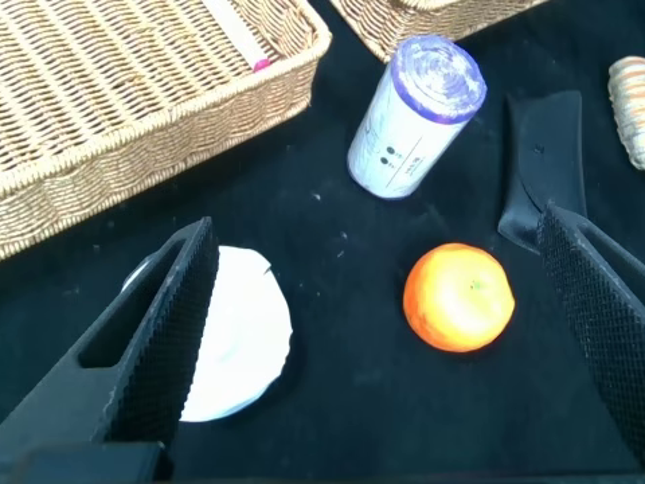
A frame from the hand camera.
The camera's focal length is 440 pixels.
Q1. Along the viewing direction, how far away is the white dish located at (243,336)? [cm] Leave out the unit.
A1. 25.5

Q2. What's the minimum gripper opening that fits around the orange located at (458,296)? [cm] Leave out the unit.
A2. 7.3

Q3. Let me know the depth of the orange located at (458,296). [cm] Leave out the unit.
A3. 28.3

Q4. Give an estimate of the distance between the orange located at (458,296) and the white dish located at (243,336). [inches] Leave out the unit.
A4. 5.4

